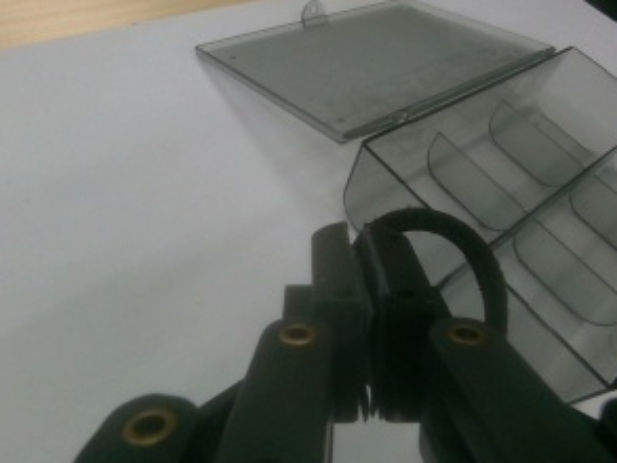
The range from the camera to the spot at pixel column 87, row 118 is 21.4 centimeters.
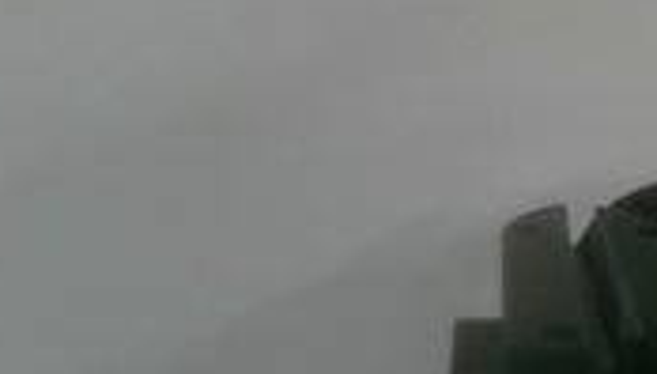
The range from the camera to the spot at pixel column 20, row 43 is 16.4 centimeters.
